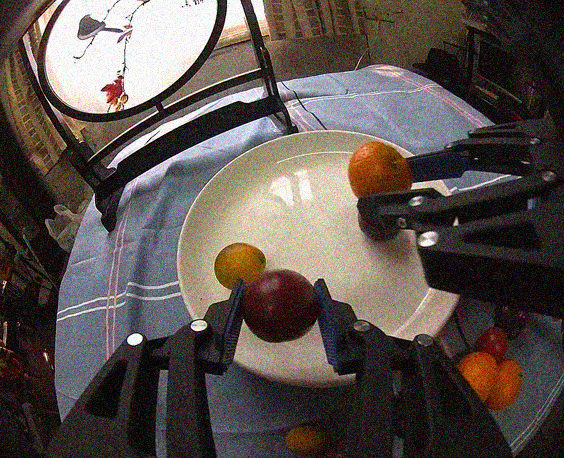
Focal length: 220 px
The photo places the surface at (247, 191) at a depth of 236 mm.
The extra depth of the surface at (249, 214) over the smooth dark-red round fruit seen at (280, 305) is 132 mm.
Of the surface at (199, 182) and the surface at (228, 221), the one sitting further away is the surface at (199, 182).
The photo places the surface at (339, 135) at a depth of 232 mm.
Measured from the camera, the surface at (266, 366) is 115 mm away.
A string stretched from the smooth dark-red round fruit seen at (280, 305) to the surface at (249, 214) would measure 145 mm.
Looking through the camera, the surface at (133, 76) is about 194 mm away.
